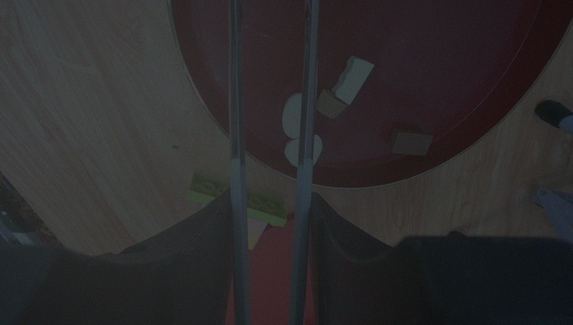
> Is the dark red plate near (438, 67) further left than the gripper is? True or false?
false
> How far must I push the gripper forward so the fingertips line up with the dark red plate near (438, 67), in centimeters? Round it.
It's 14 cm.
